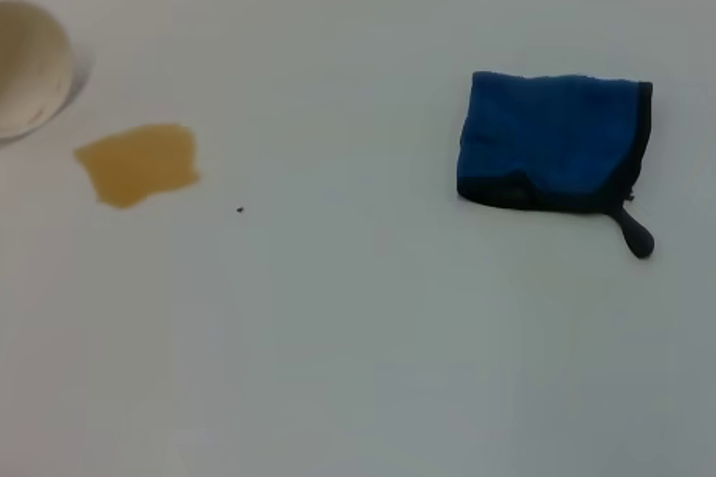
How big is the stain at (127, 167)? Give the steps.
Physical span ≈ 6.9 cm
Endpoints: (90, 181), (195, 143)
Span in pixels = √((195 − 90)² + (181 − 143)²) = 112 px
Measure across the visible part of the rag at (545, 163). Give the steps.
Physical span ≈ 11.3 cm
Endpoints: (459, 160), (640, 168)
Span in pixels = √((640 − 459)² + (168 − 160)²) = 181 px
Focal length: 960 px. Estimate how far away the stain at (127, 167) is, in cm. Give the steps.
Distance = focal length × physical span ÷ span in pixels = 960 × 6.9 ÷ 112 = 59.1 cm
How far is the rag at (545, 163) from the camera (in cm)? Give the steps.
Distance = focal length × physical span ÷ span in pixels = 960 × 11.3 ÷ 181 = 59.9 cm
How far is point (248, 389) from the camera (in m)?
0.530
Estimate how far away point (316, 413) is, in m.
0.521
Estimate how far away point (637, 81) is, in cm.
65.0
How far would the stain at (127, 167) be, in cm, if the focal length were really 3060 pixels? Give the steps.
Distance = focal length × physical span ÷ span in pixels = 3060 × 6.9 ÷ 112 = 188.5 cm
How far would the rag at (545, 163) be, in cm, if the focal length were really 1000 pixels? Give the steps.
Distance = focal length × physical span ÷ span in pixels = 1000 × 11.3 ÷ 181 = 62.4 cm
